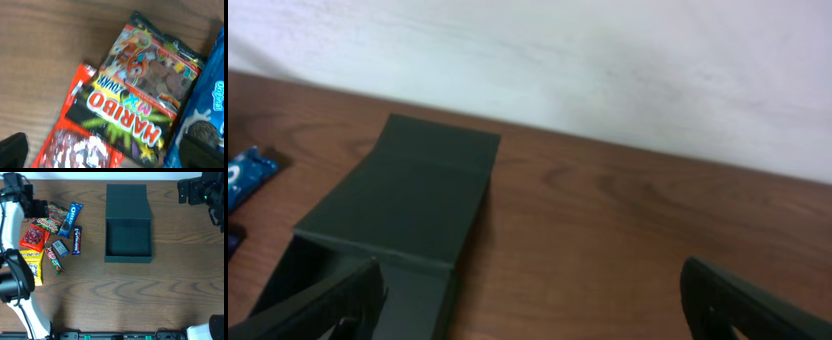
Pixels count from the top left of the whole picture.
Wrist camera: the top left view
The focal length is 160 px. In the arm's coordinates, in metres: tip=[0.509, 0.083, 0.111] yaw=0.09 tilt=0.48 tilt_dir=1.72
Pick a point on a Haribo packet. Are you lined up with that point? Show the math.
Haribo packet: at (140, 94)
Spot straight below the gripper: (103, 116)
Error right in the image ≈ 0.044 m
Error up in the image ≈ 0.024 m
Image right, in the arm's axes = (cos(yaw), sin(yaw)) = (cos(0.09), sin(0.09)) = (0.996, 0.090)
Image up, in the arm's axes = (-sin(yaw), cos(yaw)) = (-0.090, 0.996)
Move = error right * image right + error up * image up = 0.044 * (0.996, 0.090) + 0.024 * (-0.090, 0.996) = (0.042, 0.028) m
New position = tip + move = (0.509, 0.083) + (0.042, 0.028) = (0.551, 0.111) m
Distance to move = sqrt(0.042^2 + 0.028^2) = 0.050 m
Lined up (within 0.02 m)? 0.050 >= 0.02, so no
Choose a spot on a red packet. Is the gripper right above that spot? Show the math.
Red packet: at (86, 151)
Spot straight below the gripper: (103, 116)
Error right in the image ≈ -0.020 m
Error up in the image ≈ -0.041 m
Image right, in the arm's axes = (cos(yaw), sin(yaw)) = (cos(0.09), sin(0.09)) = (0.996, 0.090)
Image up, in the arm's axes = (-sin(yaw), cos(yaw)) = (-0.090, 0.996)
Move = error right * image right + error up * image up = -0.020 * (0.996, 0.090) + (-0.041) * (-0.090, 0.996) = (-0.016, -0.043) m
New position = tip + move = (0.509, 0.083) + (-0.016, -0.043) = (0.493, 0.040) m
Distance to move = sqrt((-0.016)^2 + (-0.043)^2) = 0.046 m
Lined up (within 0.02 m)? 0.046 >= 0.02, so no
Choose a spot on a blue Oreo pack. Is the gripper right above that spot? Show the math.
Blue Oreo pack: at (221, 102)
Spot straight below the gripper: (103, 116)
Error right in the image ≈ 0.126 m
Error up in the image ≈ 0.017 m
Image right, in the arm's axes = (cos(yaw), sin(yaw)) = (cos(0.09), sin(0.09)) = (0.996, 0.090)
Image up, in the arm's axes = (-sin(yaw), cos(yaw)) = (-0.090, 0.996)
Move = error right * image right + error up * image up = 0.126 * (0.996, 0.090) + 0.017 * (-0.090, 0.996) = (0.124, 0.028) m
New position = tip + move = (0.509, 0.083) + (0.124, 0.028) = (0.633, 0.111) m
Distance to move = sqrt(0.124^2 + 0.028^2) = 0.127 m
Lined up (within 0.02 m)? 0.127 >= 0.02, so no
